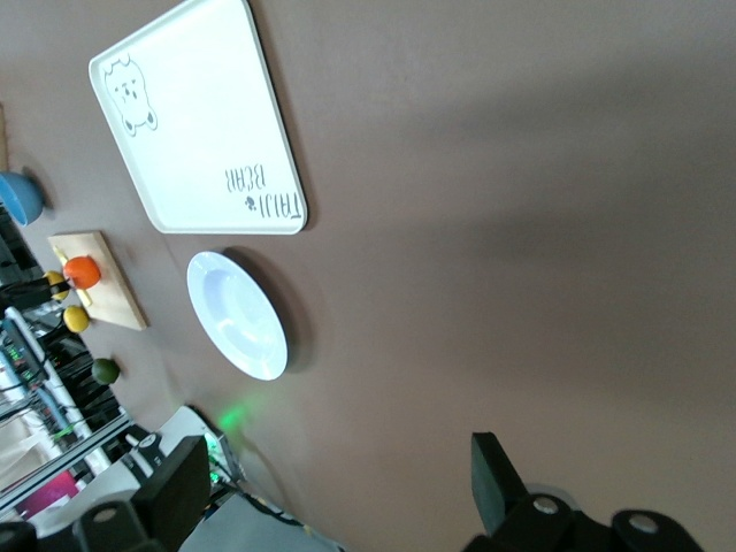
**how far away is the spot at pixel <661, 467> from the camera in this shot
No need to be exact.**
38 cm

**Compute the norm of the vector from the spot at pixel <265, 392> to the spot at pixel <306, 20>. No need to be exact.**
61 cm

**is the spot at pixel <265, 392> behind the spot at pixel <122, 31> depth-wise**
yes

